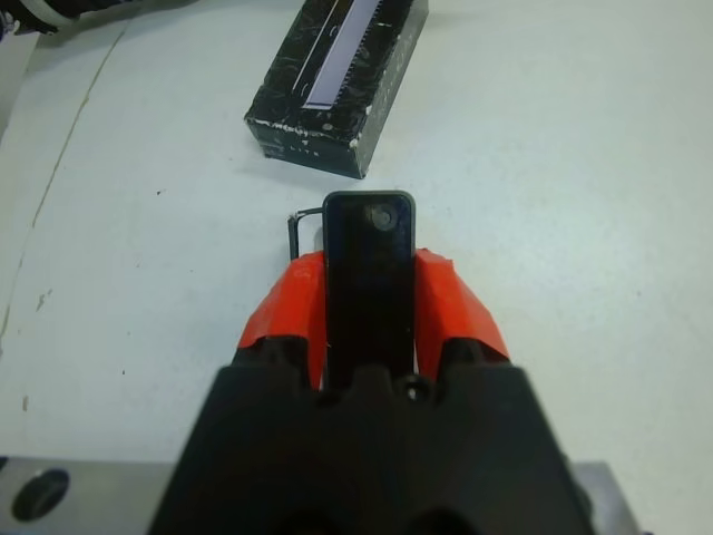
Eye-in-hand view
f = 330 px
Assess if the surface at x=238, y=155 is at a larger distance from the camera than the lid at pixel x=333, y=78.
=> yep
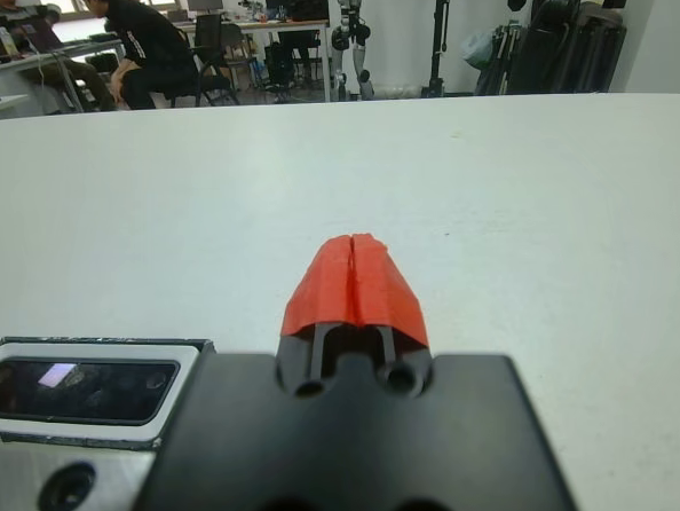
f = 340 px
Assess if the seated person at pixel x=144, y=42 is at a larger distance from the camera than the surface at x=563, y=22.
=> yep
